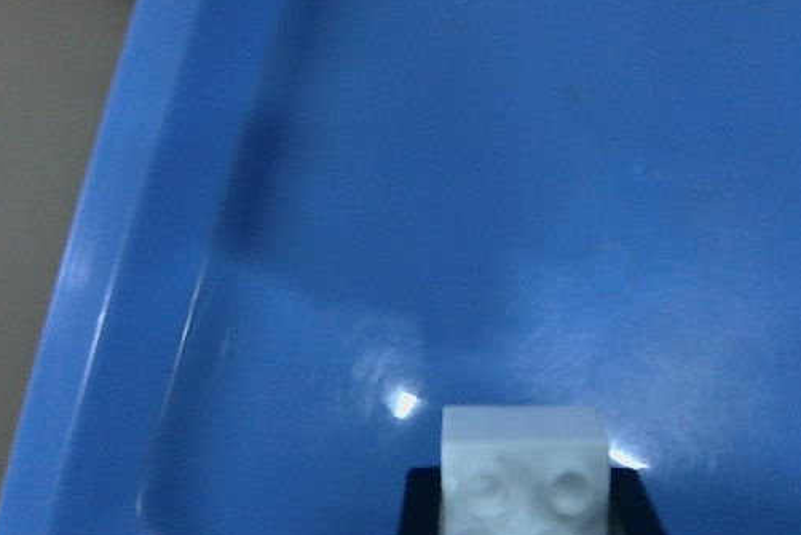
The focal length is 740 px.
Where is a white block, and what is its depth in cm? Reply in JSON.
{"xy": [524, 502], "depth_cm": 14.0}
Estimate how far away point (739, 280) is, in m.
0.208
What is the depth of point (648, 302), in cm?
20.7
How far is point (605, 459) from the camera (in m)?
0.142
